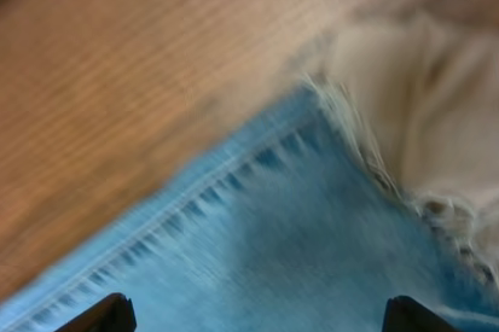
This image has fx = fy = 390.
Give me the fingertip distance to the denim @ [259, 260]. Report lengths in centimeters. Number only.
Answer: 8.4
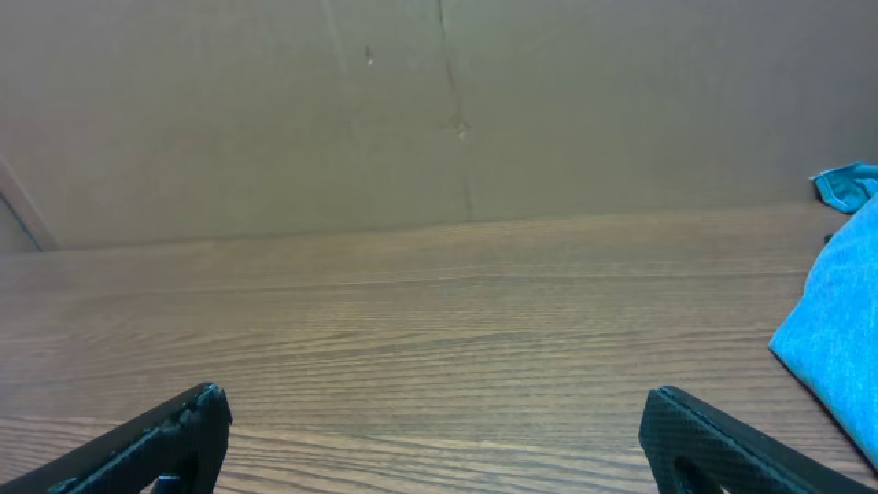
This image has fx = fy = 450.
Give me the fingertip distance to the denim @ [825, 342]. Report lengths in centimeters. Number only.
Answer: 33.9
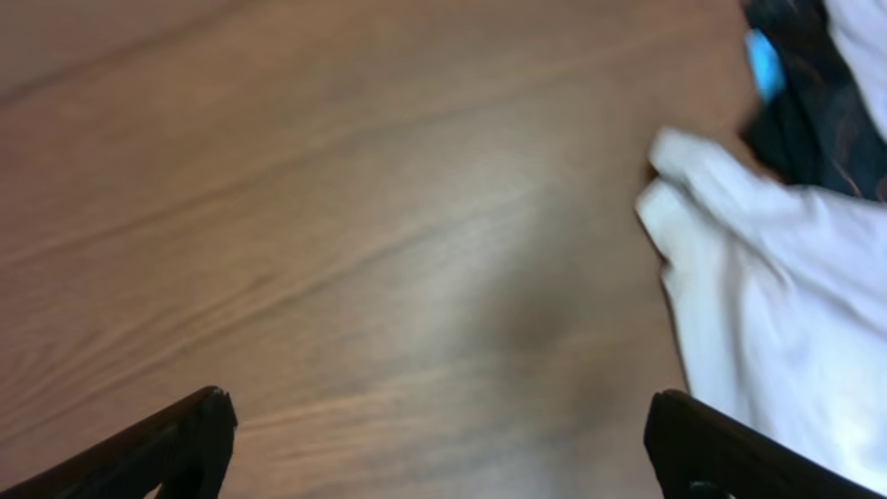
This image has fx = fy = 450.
Give me the fingertip distance to the white garment @ [771, 247]. Report lengths in centimeters. Number only.
Answer: 31.1
